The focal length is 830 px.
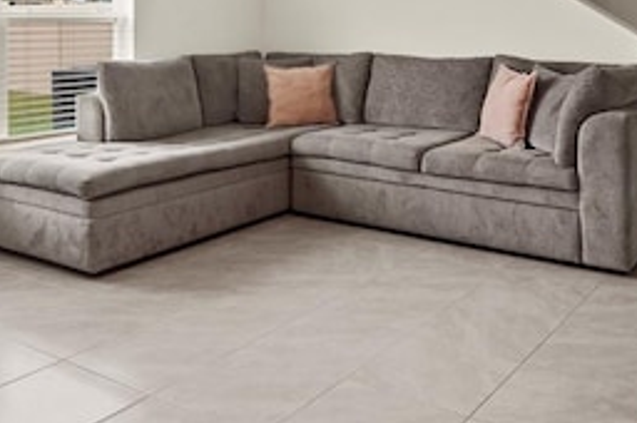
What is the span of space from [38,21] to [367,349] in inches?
112

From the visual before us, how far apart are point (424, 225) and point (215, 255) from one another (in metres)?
1.10

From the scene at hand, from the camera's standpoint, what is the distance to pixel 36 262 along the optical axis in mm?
3993

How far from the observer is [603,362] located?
284 centimetres

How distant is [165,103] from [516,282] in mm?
2336

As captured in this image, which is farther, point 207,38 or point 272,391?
point 207,38

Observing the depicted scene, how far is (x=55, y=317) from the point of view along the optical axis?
129 inches

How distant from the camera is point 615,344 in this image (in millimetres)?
2992

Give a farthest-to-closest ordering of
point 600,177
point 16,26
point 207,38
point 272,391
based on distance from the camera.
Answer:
point 207,38 > point 16,26 > point 600,177 > point 272,391

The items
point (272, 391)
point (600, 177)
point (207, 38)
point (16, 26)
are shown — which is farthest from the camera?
point (207, 38)

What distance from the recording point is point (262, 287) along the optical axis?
362 centimetres

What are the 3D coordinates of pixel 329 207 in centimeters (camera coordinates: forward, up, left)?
(477, 3, -6)

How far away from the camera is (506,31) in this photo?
5.11 meters

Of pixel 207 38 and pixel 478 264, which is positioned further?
pixel 207 38

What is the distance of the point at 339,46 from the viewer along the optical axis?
584 cm

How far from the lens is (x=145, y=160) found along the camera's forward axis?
396 centimetres

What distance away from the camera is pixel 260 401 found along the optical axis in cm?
256

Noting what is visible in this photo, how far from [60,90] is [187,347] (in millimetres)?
2394

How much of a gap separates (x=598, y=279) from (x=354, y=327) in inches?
49.2

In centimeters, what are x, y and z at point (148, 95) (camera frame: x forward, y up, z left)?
(477, 68, 99)

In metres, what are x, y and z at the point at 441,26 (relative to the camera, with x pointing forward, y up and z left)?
(5.36, 1.23, -0.81)

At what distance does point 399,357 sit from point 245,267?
48.1 inches

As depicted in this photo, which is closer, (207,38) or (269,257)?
(269,257)
